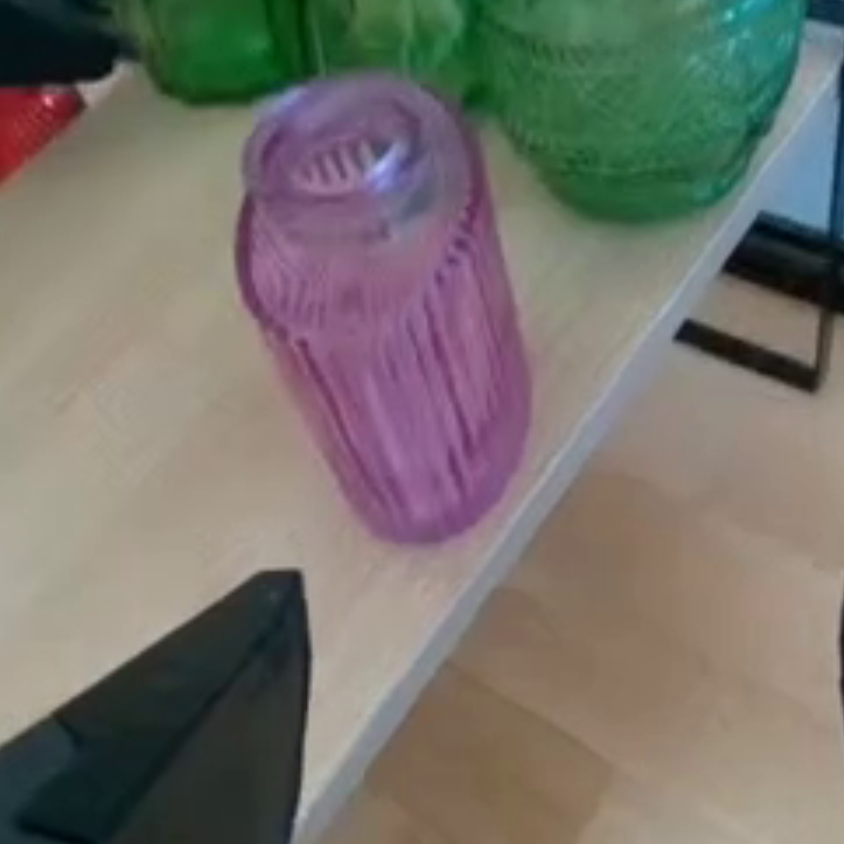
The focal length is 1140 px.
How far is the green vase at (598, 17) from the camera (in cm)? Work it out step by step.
True size ≈ 6.9 cm
Edge pixels: (474, 17), (800, 17)
Size in pixels = 800 - 474 = 326 px
Distance = focal length * true size / size in pixels = 1140 * 6.9 / 326 = 24.1 cm
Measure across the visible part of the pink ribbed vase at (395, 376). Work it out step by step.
True size ≈ 9.1 cm
Edge pixels: (329, 82), (433, 540)
Size in pixels = sqrt((433 - 329)^2 + (540 - 82)^2) = 470 px
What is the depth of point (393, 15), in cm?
27.6
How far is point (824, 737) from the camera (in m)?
0.343
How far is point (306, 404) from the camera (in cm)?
20.8
